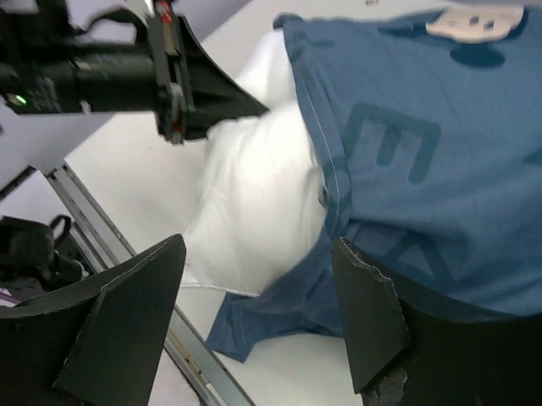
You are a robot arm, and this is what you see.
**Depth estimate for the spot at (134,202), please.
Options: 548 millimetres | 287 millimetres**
548 millimetres

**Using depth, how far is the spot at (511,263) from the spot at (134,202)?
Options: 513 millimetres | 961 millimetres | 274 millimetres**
513 millimetres

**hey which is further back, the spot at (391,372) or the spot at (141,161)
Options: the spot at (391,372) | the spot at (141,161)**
the spot at (141,161)

